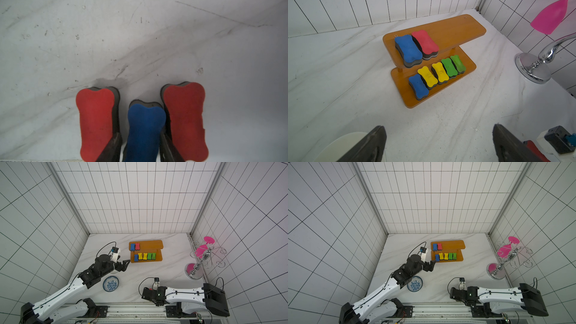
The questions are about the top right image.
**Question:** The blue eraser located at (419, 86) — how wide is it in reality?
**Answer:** 4 cm

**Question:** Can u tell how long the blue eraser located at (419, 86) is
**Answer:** 7 cm

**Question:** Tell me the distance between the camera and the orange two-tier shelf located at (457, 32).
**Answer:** 32 cm

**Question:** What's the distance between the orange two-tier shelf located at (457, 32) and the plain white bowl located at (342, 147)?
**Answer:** 35 cm

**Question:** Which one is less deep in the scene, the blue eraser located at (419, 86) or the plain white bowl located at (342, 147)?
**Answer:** The plain white bowl

